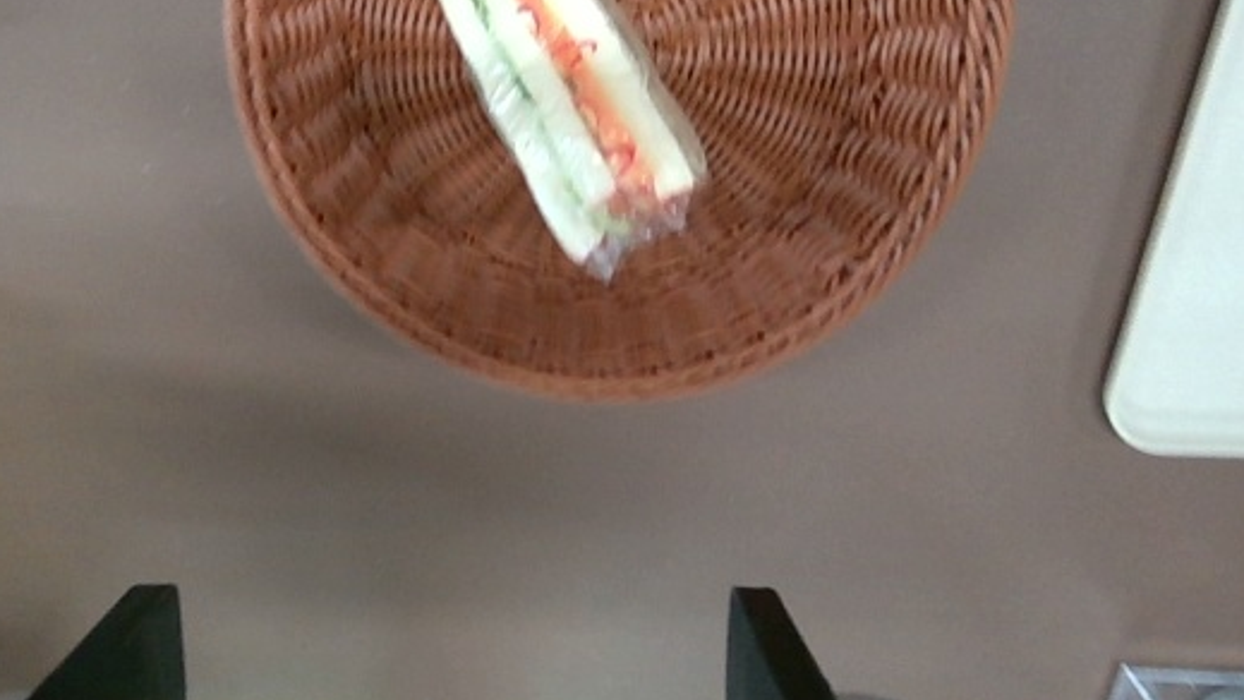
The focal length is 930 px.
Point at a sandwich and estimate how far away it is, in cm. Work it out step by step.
Pixel: (564, 101)
Endpoints: (490, 114), (628, 27)
Size in the image = √((628 - 490)² + (114 - 27)²) = 163 px
True size ≈ 5.6 cm
Depth = focal length × true size / size in the image = 930 × 5.6 / 163 = 32.0 cm
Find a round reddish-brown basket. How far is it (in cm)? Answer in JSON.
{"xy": [840, 192], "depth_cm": 39.6}
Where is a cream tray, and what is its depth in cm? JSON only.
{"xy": [1206, 267], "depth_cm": 42.6}
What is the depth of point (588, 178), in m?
0.300
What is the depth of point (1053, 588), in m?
0.507
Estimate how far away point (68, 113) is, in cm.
42.5
